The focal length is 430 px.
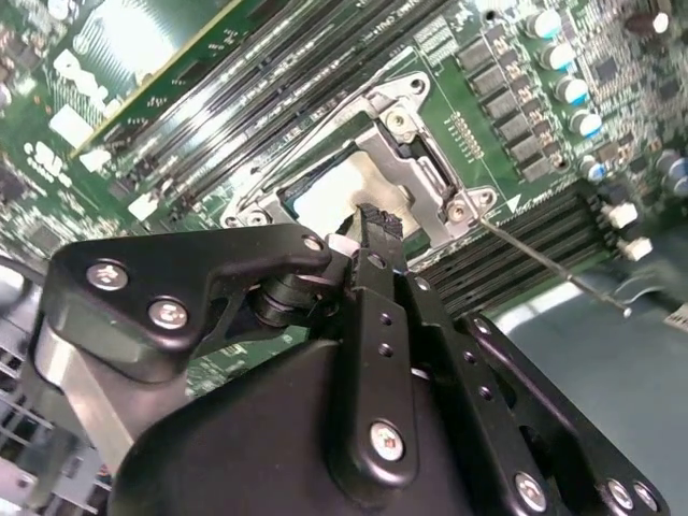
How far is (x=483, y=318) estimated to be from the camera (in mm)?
123

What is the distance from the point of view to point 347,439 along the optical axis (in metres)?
0.060

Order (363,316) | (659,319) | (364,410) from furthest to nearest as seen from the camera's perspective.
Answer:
(659,319)
(363,316)
(364,410)

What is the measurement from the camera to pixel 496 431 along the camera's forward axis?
0.074 m

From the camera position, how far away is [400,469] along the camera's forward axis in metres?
0.059

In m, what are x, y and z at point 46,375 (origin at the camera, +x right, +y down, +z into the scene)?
(-0.049, 0.020, 0.070)

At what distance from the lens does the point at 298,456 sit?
61 millimetres

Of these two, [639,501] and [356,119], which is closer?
[639,501]

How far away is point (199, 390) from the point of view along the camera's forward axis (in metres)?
0.245

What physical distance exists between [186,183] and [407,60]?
0.322 feet

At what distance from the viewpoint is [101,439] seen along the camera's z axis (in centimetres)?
6.3

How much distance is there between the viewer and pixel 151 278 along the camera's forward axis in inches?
2.86

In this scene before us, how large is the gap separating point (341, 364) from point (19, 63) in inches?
6.42

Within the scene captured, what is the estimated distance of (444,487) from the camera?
6.8 cm

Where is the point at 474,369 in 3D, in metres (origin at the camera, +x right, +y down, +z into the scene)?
(0.028, 0.024, 0.091)

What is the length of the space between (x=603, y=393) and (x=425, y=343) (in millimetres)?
106

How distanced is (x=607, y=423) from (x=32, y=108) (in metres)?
0.245

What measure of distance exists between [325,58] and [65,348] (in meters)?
0.125

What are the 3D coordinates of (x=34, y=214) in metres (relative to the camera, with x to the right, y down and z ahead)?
(-0.134, -0.018, 0.184)

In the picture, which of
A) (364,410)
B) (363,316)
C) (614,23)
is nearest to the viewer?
(364,410)

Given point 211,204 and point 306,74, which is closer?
point 306,74

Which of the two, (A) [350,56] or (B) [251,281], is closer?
(B) [251,281]

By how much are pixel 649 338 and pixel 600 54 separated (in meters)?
0.110
